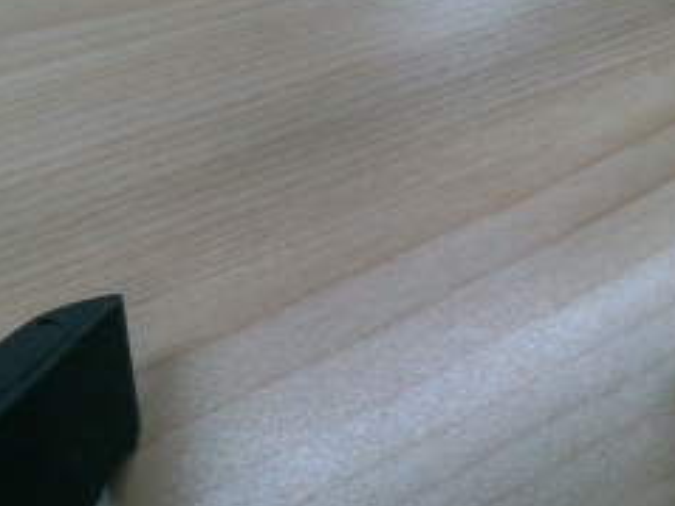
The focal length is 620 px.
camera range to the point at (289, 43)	5 in
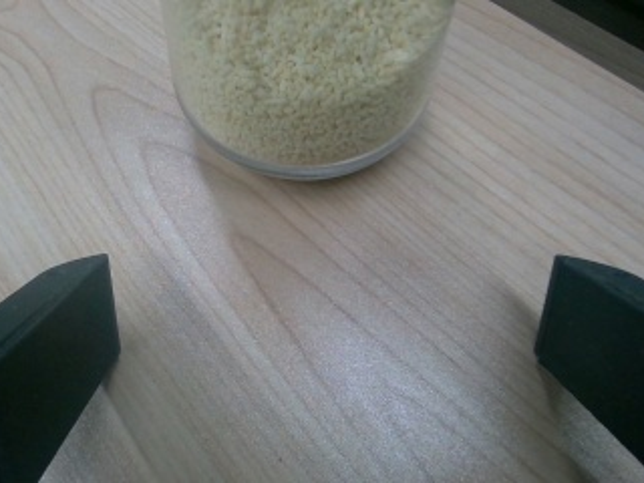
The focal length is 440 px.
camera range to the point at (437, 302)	4 in
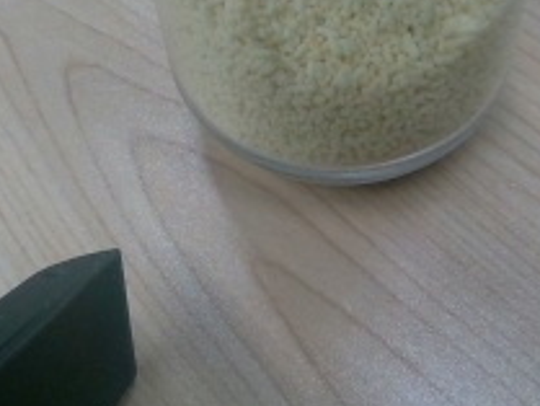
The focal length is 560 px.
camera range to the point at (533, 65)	5 in
